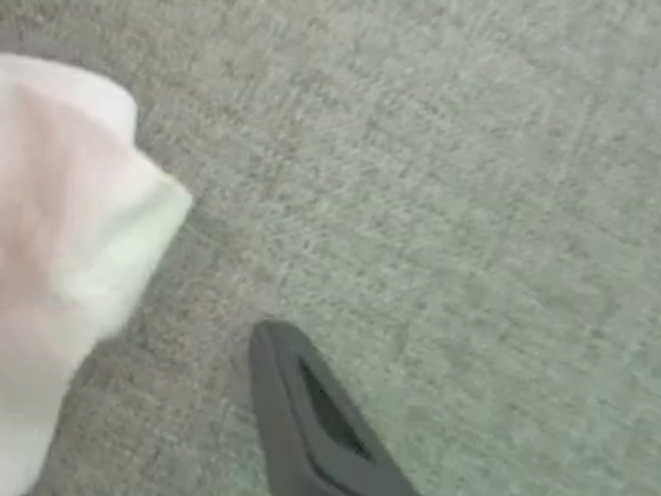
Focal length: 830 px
<question>What's the spatial distance between the point at (283,441) and the point at (51,143) in cm?</question>
<answer>4.2 cm</answer>
<question>In this picture, how far from the camera is the point at (58,47) in cm?</question>
<answer>10.3 cm</answer>
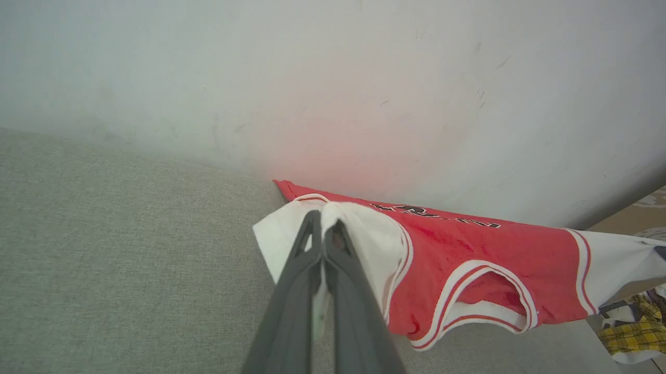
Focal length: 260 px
<question>What's the spatial distance between the point at (577,306) and the point at (358,126) in cm?</question>
<answer>36.8 cm</answer>
<question>In this picture, how far from the camera is the point at (516,154) in cm?</question>
<answer>57.7 cm</answer>
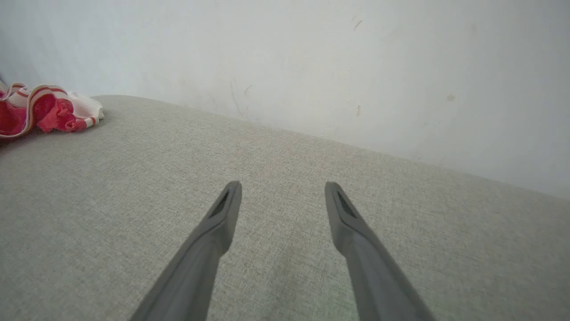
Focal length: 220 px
<question>What's the spatial distance between the point at (315,260) and the point at (182,123) in cm?</question>
<answer>26.0 cm</answer>
<question>In this picture, how far from the camera is the point at (428,63) in cm?</question>
<answer>29.4 cm</answer>
